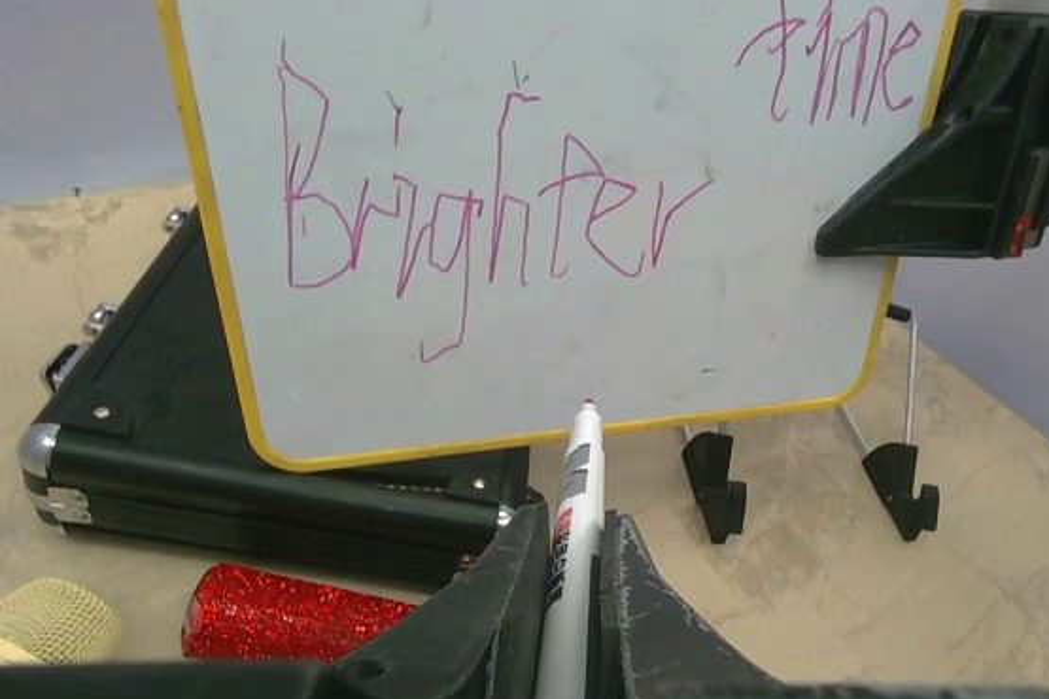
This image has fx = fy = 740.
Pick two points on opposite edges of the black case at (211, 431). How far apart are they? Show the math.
True size ≈ 18.2 cm
Edge pixels: (88, 342), (422, 583)
Apparent size = √((422 - 88)² + (583 - 342)²) = 412 px
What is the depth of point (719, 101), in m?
0.303
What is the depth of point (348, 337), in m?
0.288
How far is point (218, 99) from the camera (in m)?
0.238
